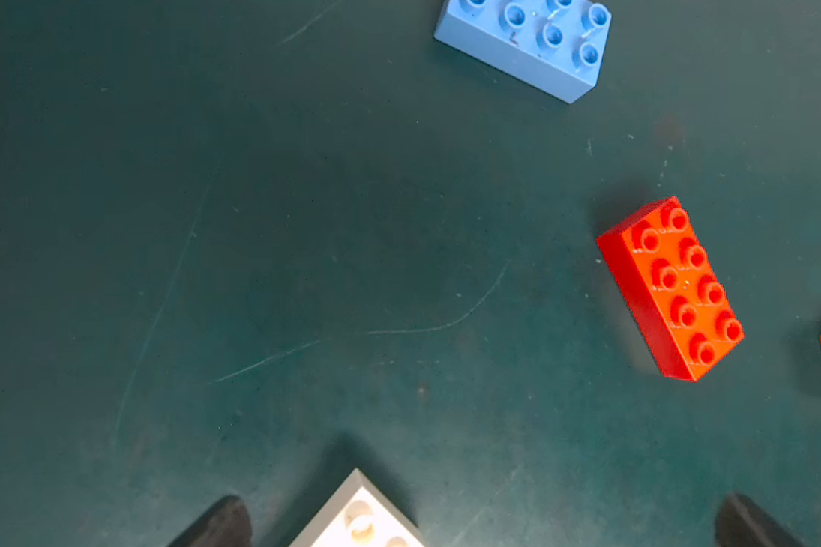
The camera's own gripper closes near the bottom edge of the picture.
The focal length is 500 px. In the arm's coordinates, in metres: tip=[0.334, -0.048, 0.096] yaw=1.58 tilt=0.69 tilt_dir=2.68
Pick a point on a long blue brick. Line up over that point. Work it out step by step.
Long blue brick: at (516, 17)
Spot straight below the gripper: (398, 443)
Offset right in the picture: about 0.036 m
Offset up in the picture: about 0.142 m
Picture right, in the arm's axes = (cos(yaw), sin(yaw)) = (cos(1.58), sin(1.58)) = (-0.009, 1.000)
Picture up, in the arm's axes = (-sin(yaw), cos(yaw)) = (-1.000, -0.009)
Move = offset right * picture right + offset up * picture up = 0.036 * (-0.009, 1.000) + 0.142 * (-1.000, -0.009) = (-0.142, 0.035) m
Target = tip + move = (0.334, -0.048) + (-0.142, 0.035) = (0.192, -0.013) m
Distance to move = sqrt((-0.142)^2 + 0.035^2) = 0.146 m
Lined up to begin with (within 0.02 m)? 0.146 >= 0.02, so no
